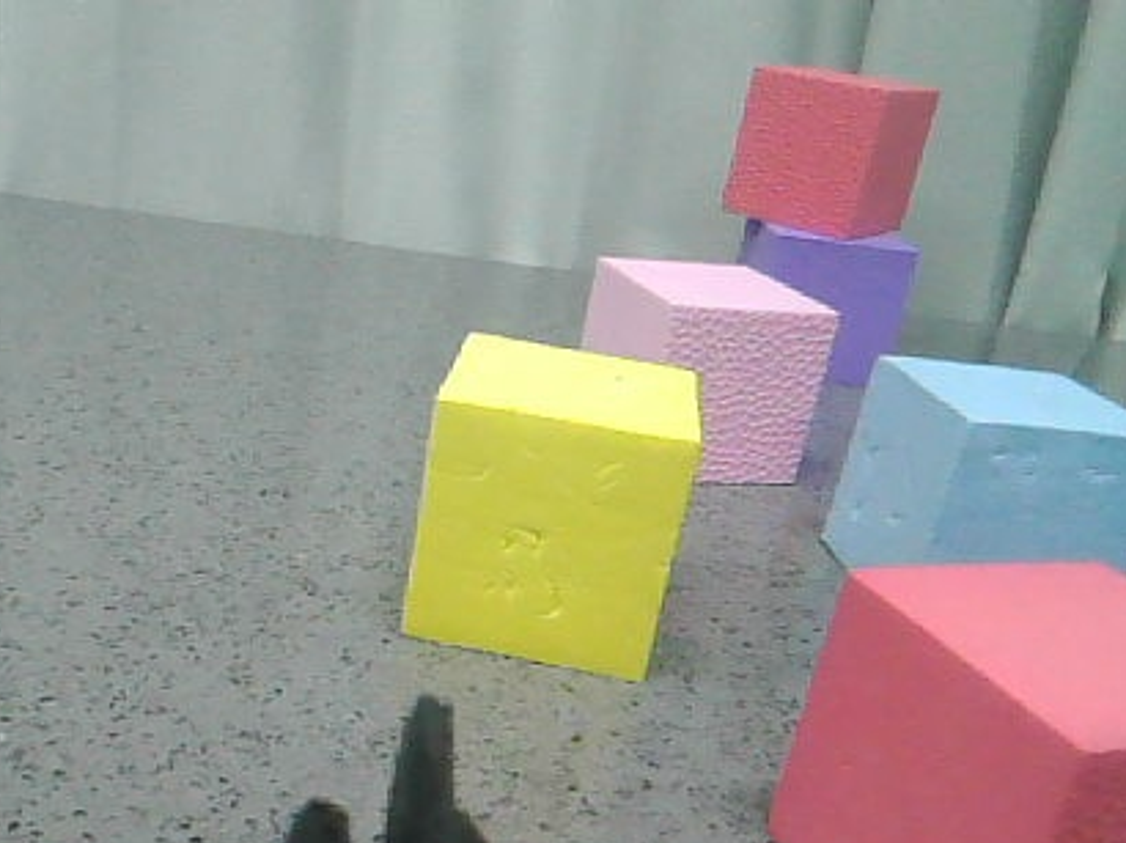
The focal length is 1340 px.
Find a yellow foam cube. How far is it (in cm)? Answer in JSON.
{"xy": [564, 454], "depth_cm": 30.0}
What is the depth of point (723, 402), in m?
0.441
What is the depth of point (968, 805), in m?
0.217
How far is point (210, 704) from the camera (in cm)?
28.7
